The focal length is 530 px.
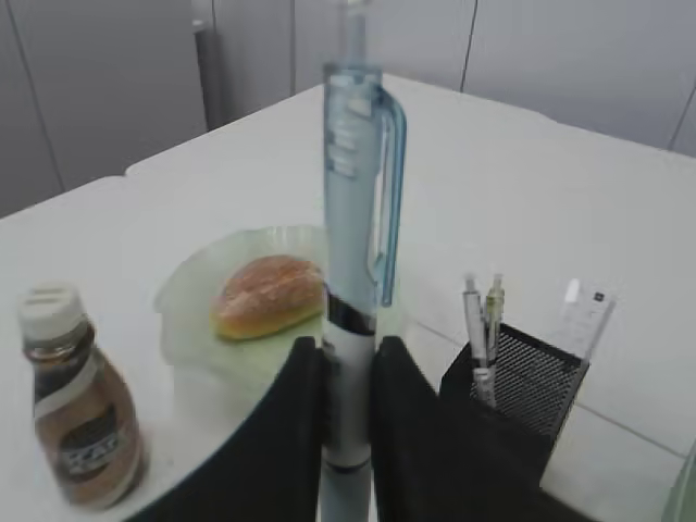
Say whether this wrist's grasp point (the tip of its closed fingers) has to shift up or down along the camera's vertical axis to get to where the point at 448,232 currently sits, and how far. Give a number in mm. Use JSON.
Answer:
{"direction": "up", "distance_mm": 36}

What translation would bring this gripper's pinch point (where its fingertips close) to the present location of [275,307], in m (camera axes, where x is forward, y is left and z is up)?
(0.357, 0.065, -0.034)

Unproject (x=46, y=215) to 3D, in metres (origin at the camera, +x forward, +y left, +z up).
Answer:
(0.670, 0.378, 0.031)

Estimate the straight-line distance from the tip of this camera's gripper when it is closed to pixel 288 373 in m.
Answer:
0.025

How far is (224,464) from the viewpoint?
7.2 cm

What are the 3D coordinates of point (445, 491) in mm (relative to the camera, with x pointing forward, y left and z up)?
(65, -11, -30)

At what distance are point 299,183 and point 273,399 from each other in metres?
0.672

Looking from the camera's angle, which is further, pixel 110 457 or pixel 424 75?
pixel 424 75

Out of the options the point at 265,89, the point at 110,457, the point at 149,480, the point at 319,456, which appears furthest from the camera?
the point at 265,89

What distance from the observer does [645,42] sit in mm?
882

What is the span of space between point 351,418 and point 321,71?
122.6 cm

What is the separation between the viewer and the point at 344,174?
0.097 metres

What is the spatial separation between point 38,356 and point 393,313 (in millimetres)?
294

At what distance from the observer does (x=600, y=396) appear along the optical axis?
46.1cm

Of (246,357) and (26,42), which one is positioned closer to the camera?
(246,357)

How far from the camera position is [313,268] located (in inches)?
20.37

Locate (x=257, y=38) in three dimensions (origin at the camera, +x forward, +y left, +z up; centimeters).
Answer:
(137.7, 23.8, 51.8)

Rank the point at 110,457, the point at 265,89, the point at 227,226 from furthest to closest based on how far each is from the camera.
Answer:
the point at 265,89, the point at 227,226, the point at 110,457

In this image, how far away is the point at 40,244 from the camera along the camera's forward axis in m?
0.622

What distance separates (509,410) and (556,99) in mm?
760

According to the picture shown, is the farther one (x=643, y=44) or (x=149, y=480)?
(x=643, y=44)

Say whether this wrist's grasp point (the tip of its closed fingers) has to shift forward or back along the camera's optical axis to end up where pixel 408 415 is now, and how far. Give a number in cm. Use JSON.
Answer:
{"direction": "back", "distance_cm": 3.7}

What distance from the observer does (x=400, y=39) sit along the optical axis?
3.655 ft

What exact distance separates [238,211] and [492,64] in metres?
0.627

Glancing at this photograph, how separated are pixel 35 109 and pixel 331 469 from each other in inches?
49.48

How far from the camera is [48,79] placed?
1.128m

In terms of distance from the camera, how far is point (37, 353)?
0.303 metres
